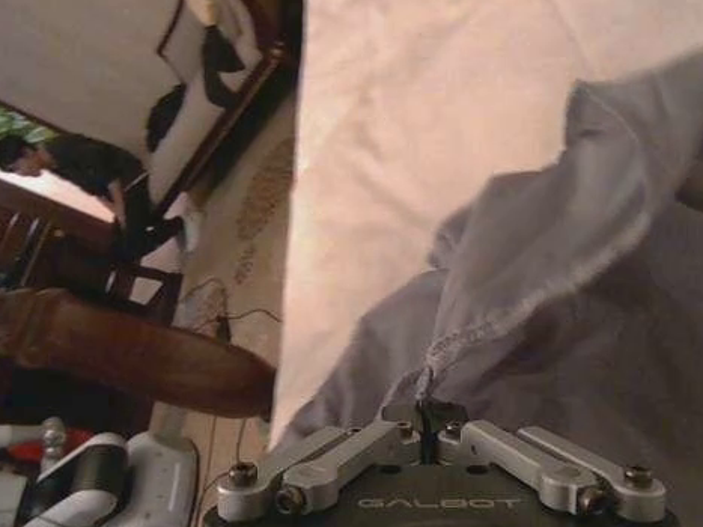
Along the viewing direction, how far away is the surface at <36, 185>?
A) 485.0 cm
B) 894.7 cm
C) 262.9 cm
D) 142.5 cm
A)
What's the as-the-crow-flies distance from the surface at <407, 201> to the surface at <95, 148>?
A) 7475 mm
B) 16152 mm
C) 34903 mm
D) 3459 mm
D)
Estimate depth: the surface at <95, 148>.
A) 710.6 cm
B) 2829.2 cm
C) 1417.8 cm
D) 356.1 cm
D)
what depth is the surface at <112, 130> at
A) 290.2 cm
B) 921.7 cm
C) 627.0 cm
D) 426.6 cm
D)
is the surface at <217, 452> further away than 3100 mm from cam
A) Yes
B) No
B)
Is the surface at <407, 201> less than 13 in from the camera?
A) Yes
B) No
B)
